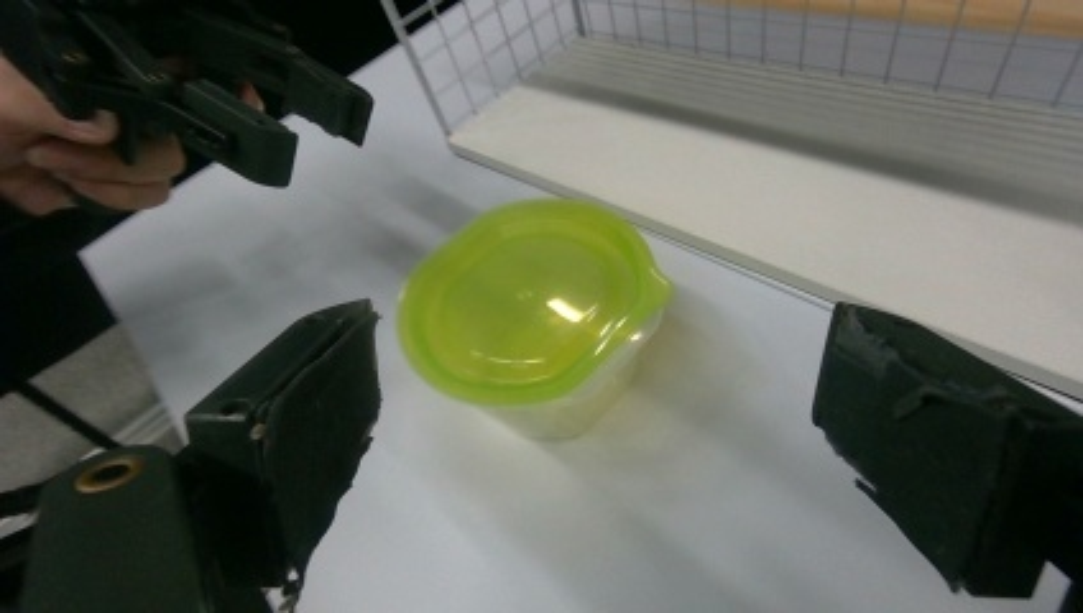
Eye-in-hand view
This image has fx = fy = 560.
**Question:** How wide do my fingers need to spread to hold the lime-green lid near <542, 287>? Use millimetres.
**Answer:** 99 mm

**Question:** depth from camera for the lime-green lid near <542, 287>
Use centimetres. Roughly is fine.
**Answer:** 22 cm

